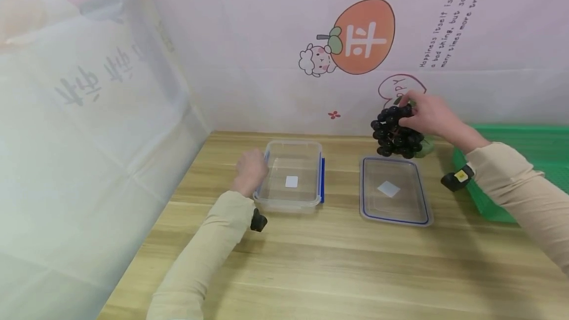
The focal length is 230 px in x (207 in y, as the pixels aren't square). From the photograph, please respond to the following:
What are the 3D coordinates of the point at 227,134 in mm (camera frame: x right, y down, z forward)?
(-186, -95, 773)

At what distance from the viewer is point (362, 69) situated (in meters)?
0.53

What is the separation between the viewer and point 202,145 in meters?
0.73

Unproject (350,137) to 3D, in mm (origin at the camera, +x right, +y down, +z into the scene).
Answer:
(203, -78, 719)

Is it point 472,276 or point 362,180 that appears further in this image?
point 362,180

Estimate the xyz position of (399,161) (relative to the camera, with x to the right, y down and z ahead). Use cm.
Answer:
(30.5, 0.3, 61.2)

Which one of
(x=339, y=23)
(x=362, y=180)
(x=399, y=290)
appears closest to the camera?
(x=399, y=290)

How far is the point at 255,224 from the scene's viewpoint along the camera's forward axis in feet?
1.40

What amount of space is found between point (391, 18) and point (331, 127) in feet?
1.11

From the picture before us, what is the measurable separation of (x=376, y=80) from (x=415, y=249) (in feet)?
1.36

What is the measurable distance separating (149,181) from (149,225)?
4.28 inches

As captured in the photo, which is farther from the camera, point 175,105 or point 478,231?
point 175,105

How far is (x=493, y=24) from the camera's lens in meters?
0.42

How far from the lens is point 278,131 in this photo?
2.478 ft

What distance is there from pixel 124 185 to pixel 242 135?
37.3 centimetres

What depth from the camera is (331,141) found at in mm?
727

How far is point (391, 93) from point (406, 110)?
0.15m

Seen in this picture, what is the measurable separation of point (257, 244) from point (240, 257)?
0.129ft

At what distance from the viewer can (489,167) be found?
11.87 inches

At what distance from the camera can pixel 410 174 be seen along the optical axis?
58.6 cm

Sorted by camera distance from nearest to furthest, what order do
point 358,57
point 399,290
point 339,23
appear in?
point 399,290, point 339,23, point 358,57

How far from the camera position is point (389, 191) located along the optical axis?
555 millimetres

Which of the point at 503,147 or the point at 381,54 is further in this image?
the point at 381,54
